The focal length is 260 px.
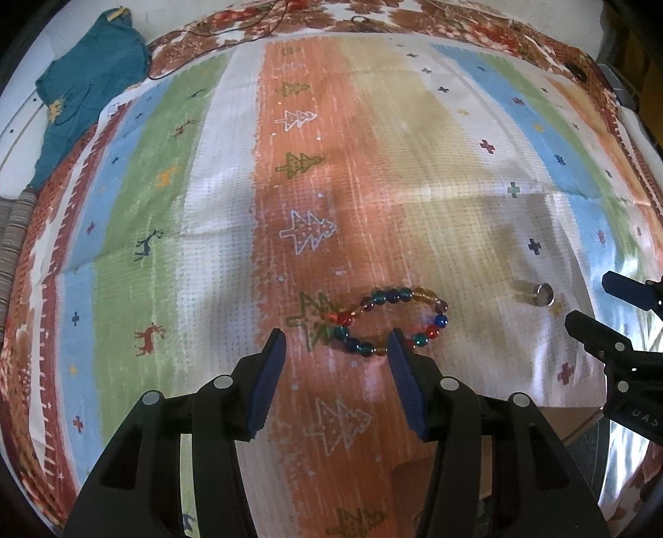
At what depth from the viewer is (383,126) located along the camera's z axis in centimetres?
21.9

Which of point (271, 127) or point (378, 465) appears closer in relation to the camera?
point (378, 465)

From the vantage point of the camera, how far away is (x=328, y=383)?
14.6 centimetres

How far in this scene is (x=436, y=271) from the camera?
0.171 metres

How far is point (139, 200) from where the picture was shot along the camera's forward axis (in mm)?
199

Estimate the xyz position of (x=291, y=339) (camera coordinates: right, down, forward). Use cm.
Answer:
(-2.8, 4.2, 15.5)

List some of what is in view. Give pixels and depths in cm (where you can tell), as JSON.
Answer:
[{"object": "bead bracelet", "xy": [387, 320]}, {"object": "striped cloth", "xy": [232, 206], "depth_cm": 19.0}]

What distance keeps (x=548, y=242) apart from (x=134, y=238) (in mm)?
385

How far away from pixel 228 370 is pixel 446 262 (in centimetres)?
16.8

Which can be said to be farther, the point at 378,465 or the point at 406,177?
the point at 406,177

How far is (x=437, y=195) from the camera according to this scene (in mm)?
190

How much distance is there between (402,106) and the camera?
0.230 metres

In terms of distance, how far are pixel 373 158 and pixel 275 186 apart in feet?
0.287

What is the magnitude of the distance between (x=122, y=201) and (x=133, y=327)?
0.151 meters

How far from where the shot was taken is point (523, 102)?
0.254m

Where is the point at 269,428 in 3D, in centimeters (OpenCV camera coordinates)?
(-4.1, 9.6, 13.3)

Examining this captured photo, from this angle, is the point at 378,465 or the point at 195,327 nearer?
the point at 378,465

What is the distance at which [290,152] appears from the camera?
8.25 inches
